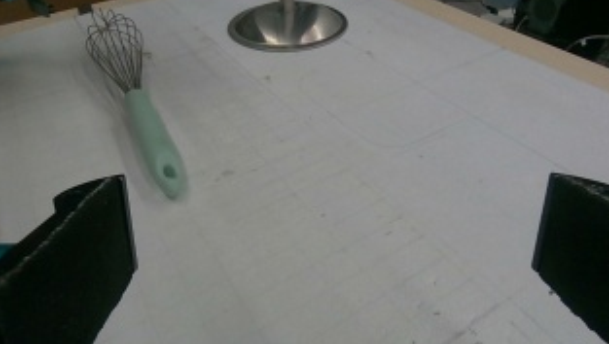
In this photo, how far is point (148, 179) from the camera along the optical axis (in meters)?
0.315

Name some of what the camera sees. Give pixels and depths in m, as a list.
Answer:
- whisk (143,105): 0.347 m

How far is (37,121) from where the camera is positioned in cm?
37.8

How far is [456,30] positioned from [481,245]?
325mm

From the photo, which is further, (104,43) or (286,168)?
(104,43)

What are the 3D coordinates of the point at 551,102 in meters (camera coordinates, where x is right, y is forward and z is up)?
(0.219, 0.382, 0.062)

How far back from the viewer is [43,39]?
0.513m

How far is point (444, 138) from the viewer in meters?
0.346

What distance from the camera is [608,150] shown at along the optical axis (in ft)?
1.084

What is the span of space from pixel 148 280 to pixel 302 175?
0.424 feet

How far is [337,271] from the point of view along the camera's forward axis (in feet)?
0.829

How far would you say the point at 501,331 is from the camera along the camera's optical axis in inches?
8.77

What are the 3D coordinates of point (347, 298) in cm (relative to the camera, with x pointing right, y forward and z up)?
(2.4, 23.9, -7.1)

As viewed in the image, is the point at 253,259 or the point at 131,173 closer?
the point at 253,259

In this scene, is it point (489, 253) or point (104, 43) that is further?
point (104, 43)

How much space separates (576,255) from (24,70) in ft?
1.757

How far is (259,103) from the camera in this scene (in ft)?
1.286

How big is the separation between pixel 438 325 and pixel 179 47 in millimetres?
406
